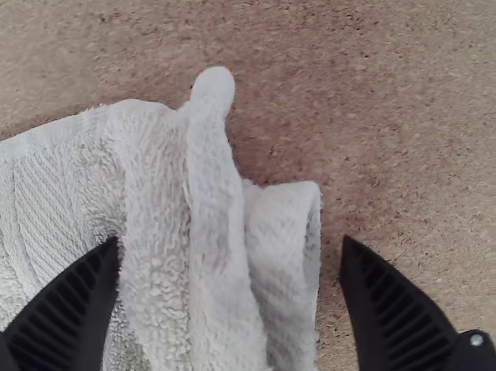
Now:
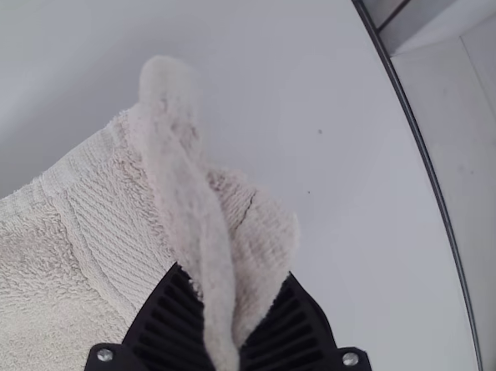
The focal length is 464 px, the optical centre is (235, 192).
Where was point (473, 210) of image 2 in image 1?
out of view
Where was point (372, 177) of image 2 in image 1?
out of view
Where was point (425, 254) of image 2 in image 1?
out of view
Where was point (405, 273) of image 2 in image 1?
out of view
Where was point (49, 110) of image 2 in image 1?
out of view
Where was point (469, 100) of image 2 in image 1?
out of view
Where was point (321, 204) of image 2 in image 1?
out of view
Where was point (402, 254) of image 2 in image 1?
out of view
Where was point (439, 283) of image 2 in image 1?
out of view
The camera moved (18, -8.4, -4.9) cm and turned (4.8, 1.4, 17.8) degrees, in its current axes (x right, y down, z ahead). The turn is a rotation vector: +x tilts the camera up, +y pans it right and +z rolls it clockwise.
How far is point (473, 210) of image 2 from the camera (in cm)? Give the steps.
Match in image 1: out of view, so can't triangulate
Depth ≈ 44.7 cm
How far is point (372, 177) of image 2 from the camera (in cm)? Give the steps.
Match in image 1: out of view, so can't triangulate
Depth ≈ 17.2 cm
